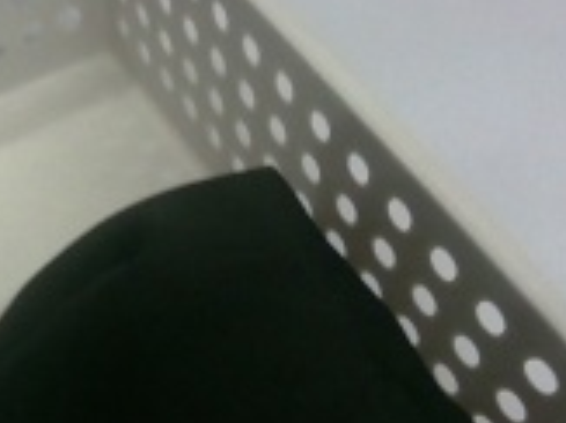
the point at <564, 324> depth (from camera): 144 millimeters.
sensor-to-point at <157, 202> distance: 187 millimeters.
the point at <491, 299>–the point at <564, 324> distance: 16 millimeters.
